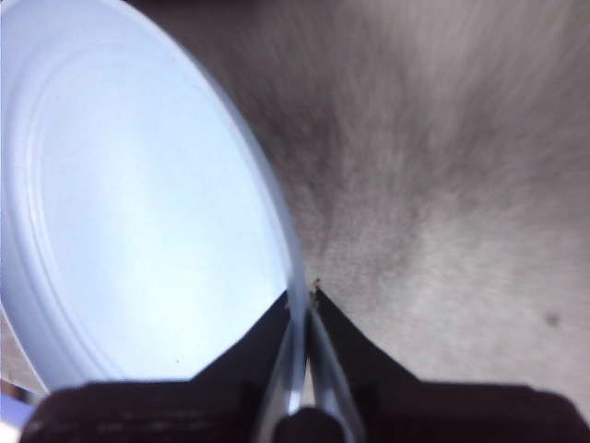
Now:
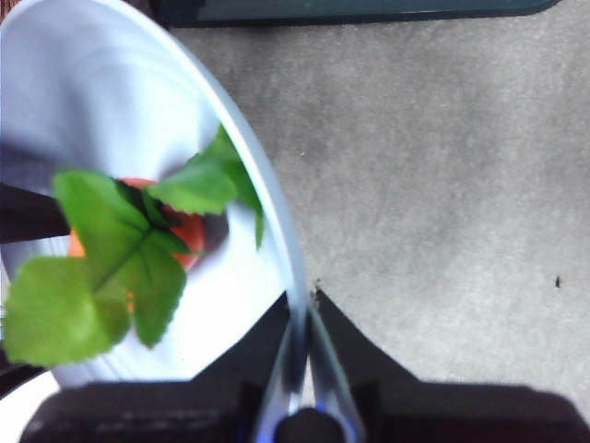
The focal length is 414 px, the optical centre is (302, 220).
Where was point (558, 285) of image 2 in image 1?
[554, 324]
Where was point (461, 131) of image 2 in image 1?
[419, 129]
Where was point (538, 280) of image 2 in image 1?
[529, 318]
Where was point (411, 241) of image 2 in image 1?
[368, 272]
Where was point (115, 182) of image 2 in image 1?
moved
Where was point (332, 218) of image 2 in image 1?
hidden
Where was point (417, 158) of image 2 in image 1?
[365, 167]
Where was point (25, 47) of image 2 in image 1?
out of view
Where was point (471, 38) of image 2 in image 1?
out of view
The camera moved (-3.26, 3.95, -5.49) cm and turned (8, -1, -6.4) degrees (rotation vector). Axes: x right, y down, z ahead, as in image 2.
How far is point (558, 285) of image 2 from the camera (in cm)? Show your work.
Same point in image 1: (554, 324)
Lens distortion: small
Corrected for the turn = (554, 324) rotated by (-8, 1, 6.4) degrees = (560, 420)
Parallax in y = 420 - 285 = 135 px
Pixels from centre = 420 - 220 = 200 px
Depth = (focal length * move down - pixels from centre * move ahead) / parallax = (414 * 3.95 - 200 * (-5.49)) / 135 = (1635.3 - (-1098)) / 135 = 2733.3 / 135 = 20.2 cm
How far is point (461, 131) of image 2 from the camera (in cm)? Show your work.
Same point in image 1: (419, 129)
Lens distortion: small
Corrected for the turn = (419, 129) rotated by (-8, 1, 6.4) degrees = (431, 201)
Parallax in y = 201 - 131 = 70 px
Pixels from centre = 201 - 220 = -19 px
Depth = (focal length * move down - pixels from centre * move ahead) / parallax = (414 * 3.95 - (-19) * (-5.49)) / 70 = (1635.3 - 104.31) / 70 = 1530.99 / 70 = 21.9 cm
